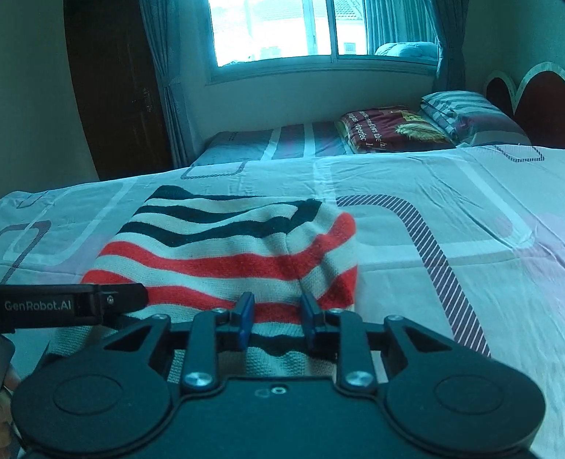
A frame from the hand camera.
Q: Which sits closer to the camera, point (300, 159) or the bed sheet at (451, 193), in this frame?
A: bed sheet at (451, 193)
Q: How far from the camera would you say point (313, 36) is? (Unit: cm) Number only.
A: 159.5
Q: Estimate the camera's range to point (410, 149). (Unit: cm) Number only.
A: 110.6
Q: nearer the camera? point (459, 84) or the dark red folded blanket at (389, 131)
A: dark red folded blanket at (389, 131)
